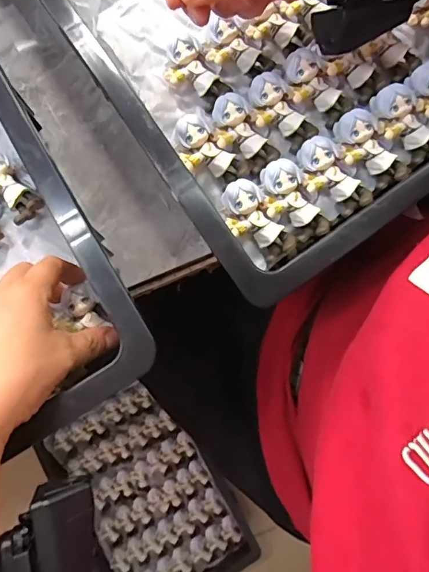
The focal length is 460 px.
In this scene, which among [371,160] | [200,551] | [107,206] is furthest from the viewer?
[200,551]

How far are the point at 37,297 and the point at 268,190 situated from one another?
0.170 meters

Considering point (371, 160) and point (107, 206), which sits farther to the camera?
point (107, 206)

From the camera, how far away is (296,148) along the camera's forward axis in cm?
34.3

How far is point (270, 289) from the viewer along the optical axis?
10.76 inches

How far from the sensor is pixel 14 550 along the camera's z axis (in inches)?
9.14

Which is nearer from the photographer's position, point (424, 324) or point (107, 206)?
point (424, 324)

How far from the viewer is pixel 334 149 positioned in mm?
322

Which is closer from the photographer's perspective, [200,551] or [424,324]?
[424,324]

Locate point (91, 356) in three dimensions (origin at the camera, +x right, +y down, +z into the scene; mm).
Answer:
(-77, 40, 299)

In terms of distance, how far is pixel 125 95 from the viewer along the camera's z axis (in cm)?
29.0

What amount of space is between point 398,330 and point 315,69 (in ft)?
0.675

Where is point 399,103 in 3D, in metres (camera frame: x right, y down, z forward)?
(0.136, -0.137, 0.318)

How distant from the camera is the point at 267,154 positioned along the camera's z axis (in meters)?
0.335

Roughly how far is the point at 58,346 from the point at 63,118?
0.214 metres

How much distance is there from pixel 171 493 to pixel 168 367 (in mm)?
609

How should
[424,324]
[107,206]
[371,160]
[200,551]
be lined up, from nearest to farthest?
[424,324] → [371,160] → [107,206] → [200,551]

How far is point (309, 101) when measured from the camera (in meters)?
0.340

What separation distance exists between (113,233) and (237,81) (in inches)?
6.34

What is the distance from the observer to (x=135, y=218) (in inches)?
14.62

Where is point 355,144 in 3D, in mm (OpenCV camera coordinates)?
(105, -109, 329)

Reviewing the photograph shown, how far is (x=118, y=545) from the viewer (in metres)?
1.048

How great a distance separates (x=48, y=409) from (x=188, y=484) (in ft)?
2.818
